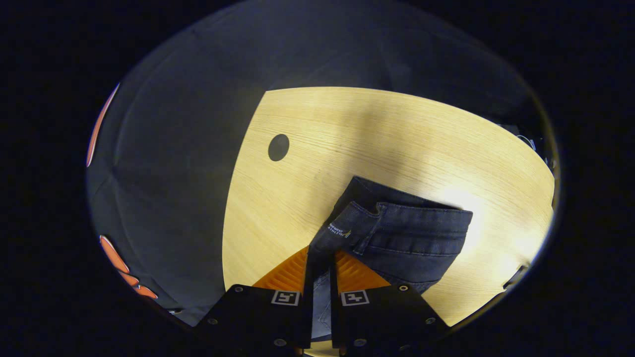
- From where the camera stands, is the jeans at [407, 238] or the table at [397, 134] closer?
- The jeans
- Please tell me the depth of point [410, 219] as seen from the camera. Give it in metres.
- 0.140 m
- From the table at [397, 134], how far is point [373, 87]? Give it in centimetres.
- 41.7 cm
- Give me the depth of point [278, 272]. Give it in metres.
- 0.090 m
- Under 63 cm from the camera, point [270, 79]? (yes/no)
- Yes
